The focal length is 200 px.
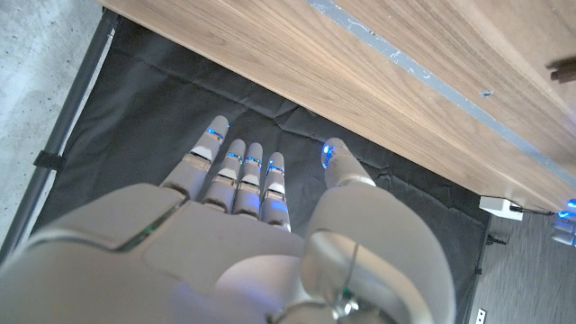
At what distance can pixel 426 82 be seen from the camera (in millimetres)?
298

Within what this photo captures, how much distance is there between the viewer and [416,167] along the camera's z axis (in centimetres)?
71.6

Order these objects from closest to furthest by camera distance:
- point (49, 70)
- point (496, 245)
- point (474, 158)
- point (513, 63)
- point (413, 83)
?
point (513, 63), point (413, 83), point (49, 70), point (474, 158), point (496, 245)

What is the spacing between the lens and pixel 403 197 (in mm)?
703

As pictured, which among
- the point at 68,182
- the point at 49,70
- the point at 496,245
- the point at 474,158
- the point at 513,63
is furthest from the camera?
the point at 496,245

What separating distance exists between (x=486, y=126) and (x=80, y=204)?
74.3 cm

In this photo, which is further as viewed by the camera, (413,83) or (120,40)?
(120,40)

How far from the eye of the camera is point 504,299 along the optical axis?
1638 millimetres

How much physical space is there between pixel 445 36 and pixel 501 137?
0.922ft

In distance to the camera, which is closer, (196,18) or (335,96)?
(196,18)

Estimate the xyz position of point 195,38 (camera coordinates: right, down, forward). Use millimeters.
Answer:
(-164, -220, 369)

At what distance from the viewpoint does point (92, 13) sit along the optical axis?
461mm

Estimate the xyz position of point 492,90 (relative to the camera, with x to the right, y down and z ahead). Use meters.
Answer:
(0.287, -0.097, 0.274)

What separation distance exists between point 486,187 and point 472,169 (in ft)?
0.607

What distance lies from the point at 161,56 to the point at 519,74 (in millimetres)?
571

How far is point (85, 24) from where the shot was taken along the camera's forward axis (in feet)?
1.474

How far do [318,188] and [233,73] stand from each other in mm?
342

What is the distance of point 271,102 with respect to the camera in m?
0.489

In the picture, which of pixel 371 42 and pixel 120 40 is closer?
pixel 371 42

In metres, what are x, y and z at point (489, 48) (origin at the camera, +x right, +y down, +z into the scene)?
(0.226, -0.121, 0.220)

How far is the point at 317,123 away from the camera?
0.543 meters

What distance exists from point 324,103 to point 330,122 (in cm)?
11.1

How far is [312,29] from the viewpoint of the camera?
10.58 inches
